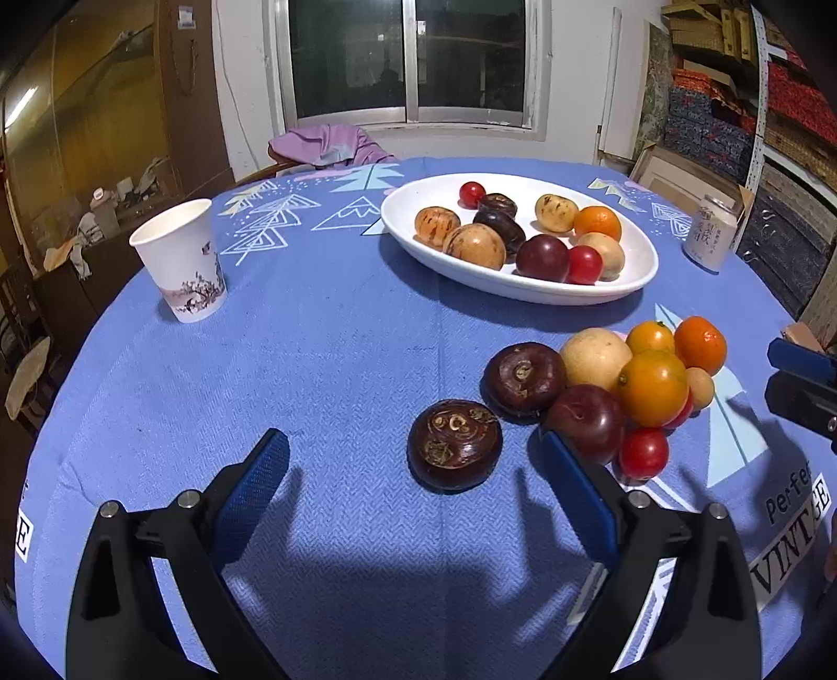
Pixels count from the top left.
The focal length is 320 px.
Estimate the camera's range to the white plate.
0.243m
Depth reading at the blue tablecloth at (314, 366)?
0.182m
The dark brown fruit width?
0.039m
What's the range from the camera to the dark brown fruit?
0.124m
